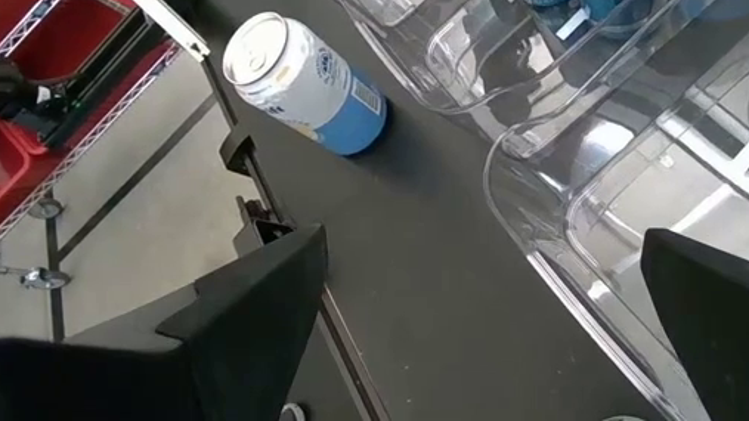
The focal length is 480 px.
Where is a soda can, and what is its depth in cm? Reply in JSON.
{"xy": [293, 79], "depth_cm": 31.2}
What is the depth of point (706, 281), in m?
0.084
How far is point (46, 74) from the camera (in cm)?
152.5
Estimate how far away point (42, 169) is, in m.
1.726
